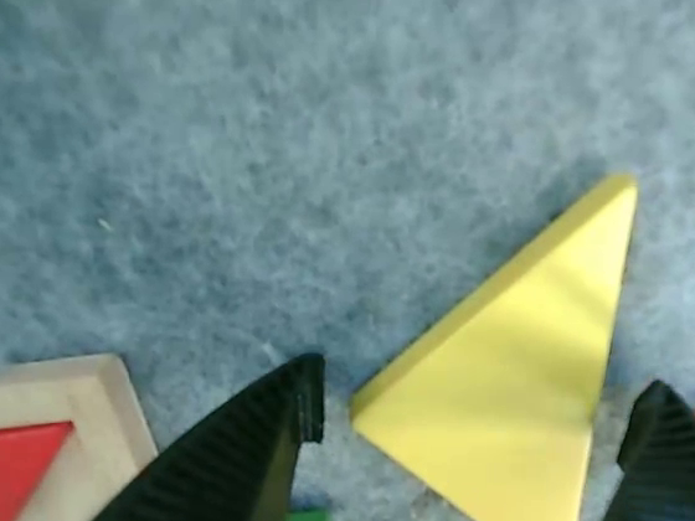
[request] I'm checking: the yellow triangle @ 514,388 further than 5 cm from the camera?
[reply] Yes
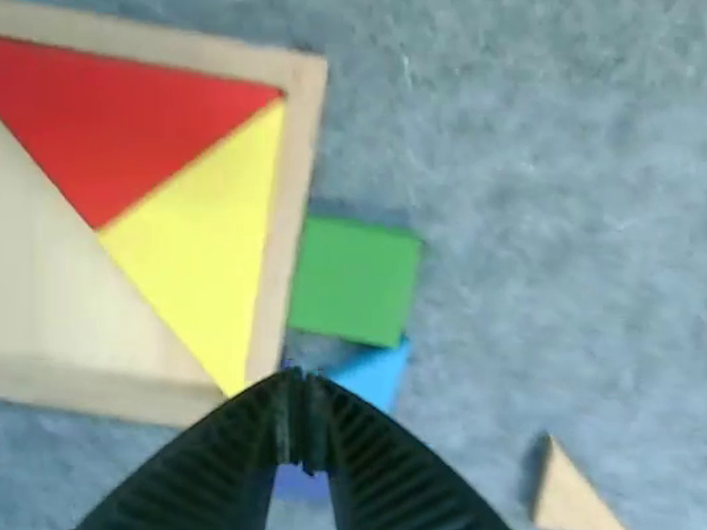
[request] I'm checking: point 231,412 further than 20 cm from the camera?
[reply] No
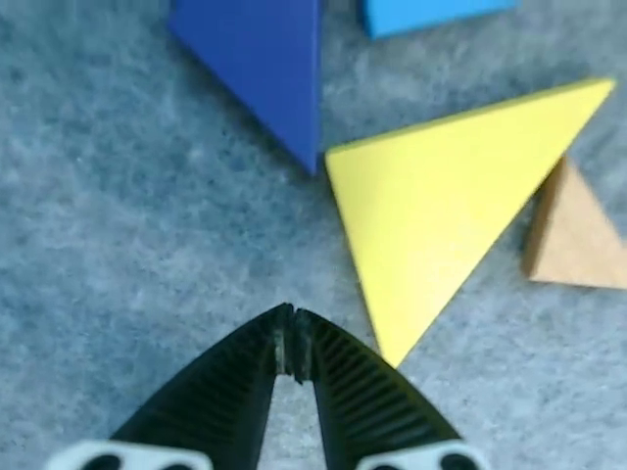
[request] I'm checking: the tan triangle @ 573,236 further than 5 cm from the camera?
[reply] Yes
